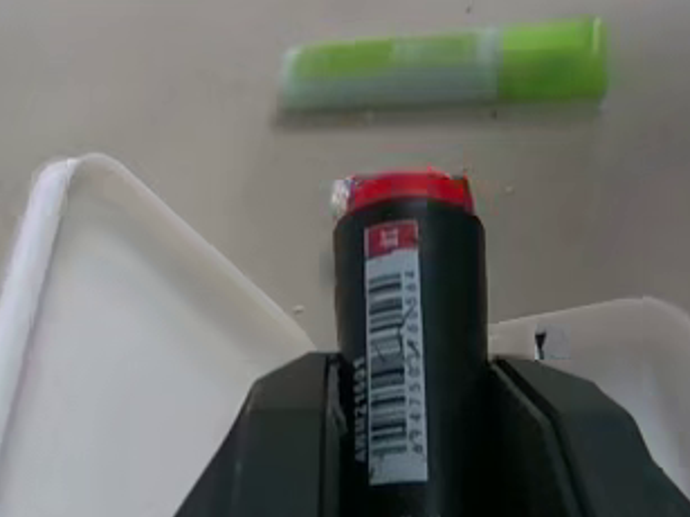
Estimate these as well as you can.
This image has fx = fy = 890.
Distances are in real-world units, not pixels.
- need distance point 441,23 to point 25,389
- 240 mm
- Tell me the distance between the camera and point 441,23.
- 330 mm
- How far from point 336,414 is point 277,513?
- 19 mm
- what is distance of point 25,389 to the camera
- 130 mm
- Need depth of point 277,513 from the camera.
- 64 mm
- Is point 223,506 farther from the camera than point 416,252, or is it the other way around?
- point 416,252
